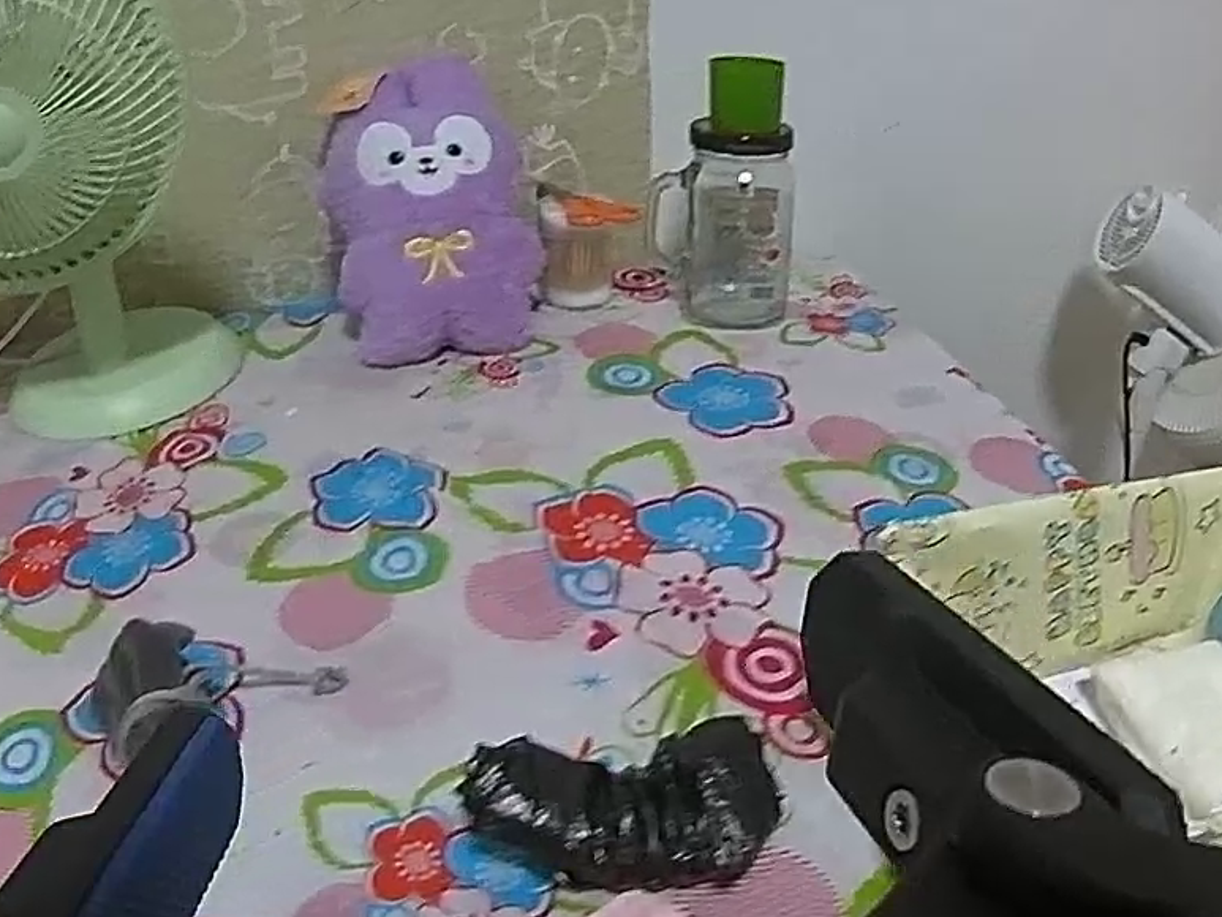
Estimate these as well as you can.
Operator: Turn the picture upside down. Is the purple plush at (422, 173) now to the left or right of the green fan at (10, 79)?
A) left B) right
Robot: A)
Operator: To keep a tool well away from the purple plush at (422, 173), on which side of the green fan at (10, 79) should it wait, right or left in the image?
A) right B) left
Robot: B)
